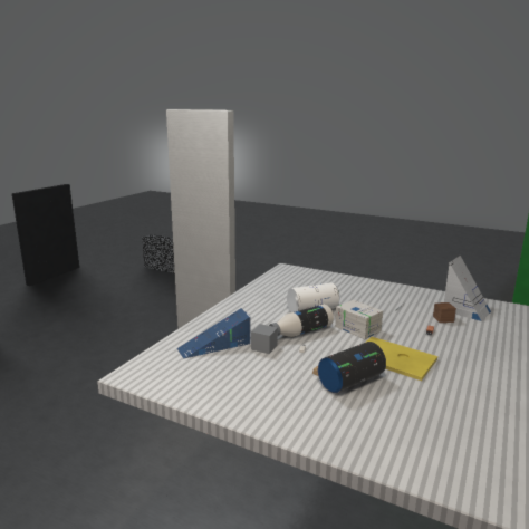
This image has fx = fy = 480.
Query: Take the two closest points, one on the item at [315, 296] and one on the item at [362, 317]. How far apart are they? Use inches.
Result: 2
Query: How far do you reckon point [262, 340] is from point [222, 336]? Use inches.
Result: 3
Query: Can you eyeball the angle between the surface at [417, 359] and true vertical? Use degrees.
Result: 90
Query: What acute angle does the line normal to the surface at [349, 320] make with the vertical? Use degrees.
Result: 90
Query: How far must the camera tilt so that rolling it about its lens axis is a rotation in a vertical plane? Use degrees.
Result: 19
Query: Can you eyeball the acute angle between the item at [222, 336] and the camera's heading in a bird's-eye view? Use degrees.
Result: 63
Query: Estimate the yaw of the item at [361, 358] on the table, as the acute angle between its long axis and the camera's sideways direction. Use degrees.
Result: 35
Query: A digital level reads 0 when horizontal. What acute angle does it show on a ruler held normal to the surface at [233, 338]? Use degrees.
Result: 0
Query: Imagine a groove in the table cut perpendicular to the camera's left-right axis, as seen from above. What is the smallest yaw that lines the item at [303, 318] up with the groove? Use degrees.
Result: 58
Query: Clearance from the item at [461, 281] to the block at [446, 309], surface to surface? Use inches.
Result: 1
